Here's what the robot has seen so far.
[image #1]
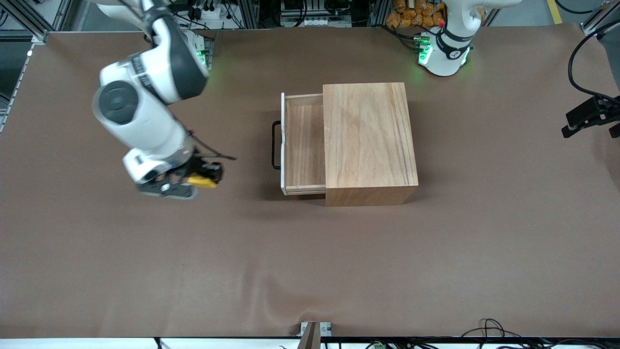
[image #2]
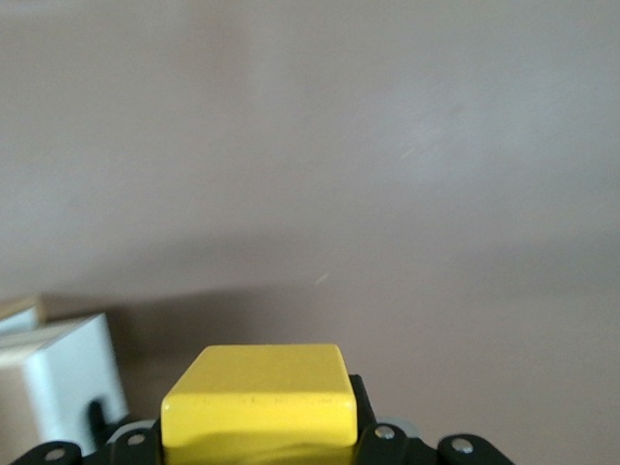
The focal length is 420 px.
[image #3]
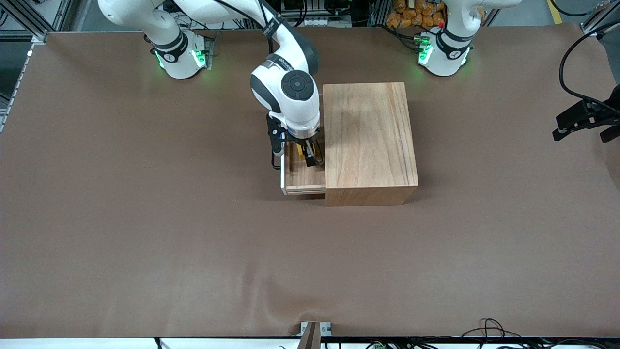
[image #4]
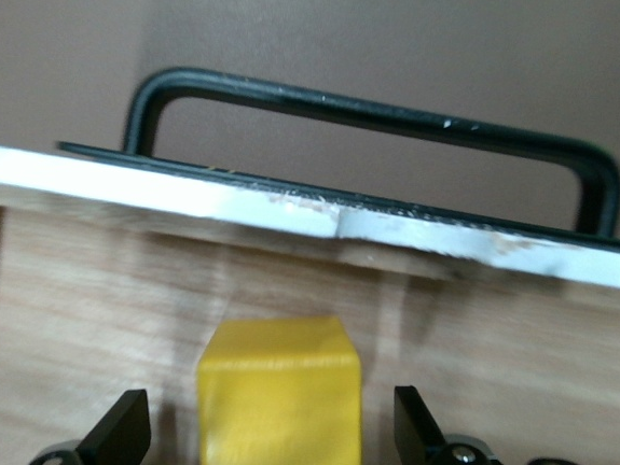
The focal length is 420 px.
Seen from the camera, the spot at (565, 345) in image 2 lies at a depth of 437 millimetres.
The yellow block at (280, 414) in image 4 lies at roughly 117 millimetres from the camera.
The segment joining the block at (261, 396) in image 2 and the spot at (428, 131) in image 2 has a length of 369 millimetres.
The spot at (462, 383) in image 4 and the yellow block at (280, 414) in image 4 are 85 millimetres apart.
